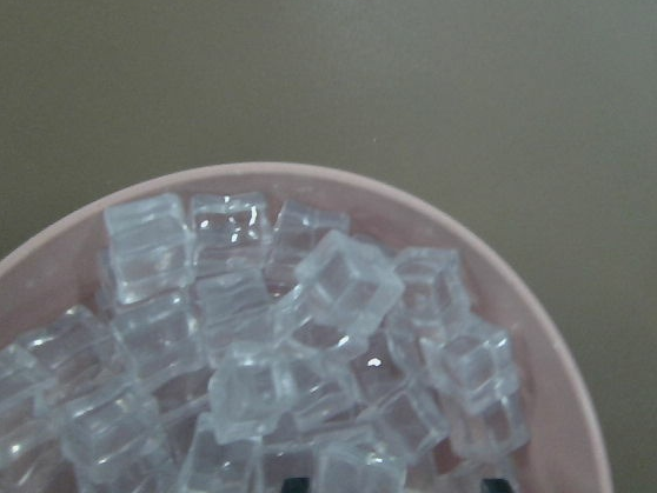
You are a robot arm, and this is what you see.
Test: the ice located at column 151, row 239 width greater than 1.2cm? yes
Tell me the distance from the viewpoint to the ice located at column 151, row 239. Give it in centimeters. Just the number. 17.6
